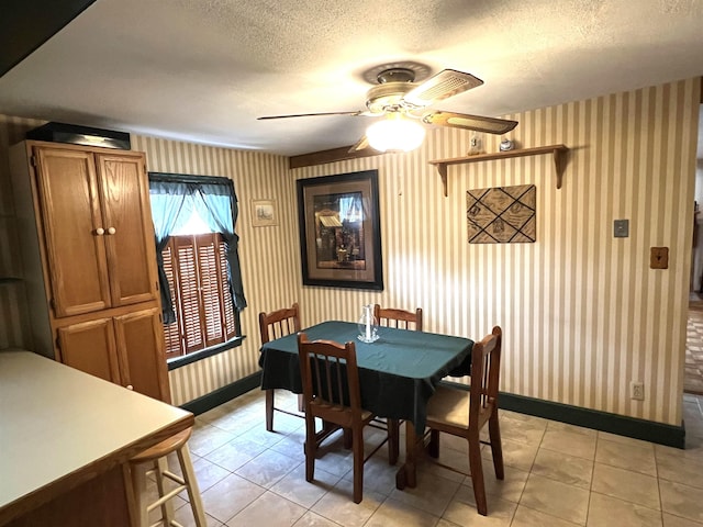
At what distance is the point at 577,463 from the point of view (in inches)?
99.7

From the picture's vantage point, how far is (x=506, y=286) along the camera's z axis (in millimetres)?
3172

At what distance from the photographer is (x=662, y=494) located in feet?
7.29

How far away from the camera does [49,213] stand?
2.27 meters

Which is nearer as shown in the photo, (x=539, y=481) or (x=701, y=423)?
(x=539, y=481)

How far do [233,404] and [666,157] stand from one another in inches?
147

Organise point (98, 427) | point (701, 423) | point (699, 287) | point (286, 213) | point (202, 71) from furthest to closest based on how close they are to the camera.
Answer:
point (699, 287) → point (286, 213) → point (701, 423) → point (202, 71) → point (98, 427)

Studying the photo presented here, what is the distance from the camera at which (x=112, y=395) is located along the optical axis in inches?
65.1

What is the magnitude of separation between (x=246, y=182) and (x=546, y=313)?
2865 millimetres

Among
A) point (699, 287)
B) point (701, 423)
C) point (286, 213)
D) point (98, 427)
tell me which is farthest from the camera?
point (699, 287)

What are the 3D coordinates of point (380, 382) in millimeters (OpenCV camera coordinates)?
(159, 650, 2193)

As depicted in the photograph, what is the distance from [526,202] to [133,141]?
298 cm

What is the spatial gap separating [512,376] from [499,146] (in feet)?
5.95

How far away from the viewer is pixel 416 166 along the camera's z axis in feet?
11.5

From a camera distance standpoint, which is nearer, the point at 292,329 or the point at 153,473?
the point at 153,473

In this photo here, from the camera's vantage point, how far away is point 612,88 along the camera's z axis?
8.04 feet

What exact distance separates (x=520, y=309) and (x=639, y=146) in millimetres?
1347

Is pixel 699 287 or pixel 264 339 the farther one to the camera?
pixel 699 287

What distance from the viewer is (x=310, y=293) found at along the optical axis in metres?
4.40

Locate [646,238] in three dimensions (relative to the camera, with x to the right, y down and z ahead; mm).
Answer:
(1906, -160, 2598)

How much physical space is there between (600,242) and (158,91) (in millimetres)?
2893

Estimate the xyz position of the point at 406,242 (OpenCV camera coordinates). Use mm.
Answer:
(504, -195, 3654)

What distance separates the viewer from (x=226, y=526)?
214 cm
